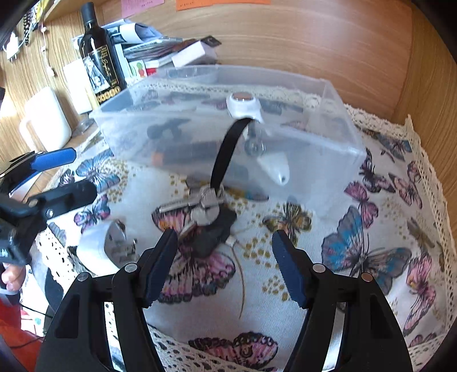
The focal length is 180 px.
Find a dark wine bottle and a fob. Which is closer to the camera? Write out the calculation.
Dark wine bottle: pixel (100, 62), depth ≈ 20.0 cm
Fob: pixel (214, 234), depth ≈ 13.3 cm
Comparison: 13.3 < 20.0
Closer: fob
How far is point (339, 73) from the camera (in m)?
0.24
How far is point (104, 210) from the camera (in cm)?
15.2
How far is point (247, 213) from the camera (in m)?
0.14
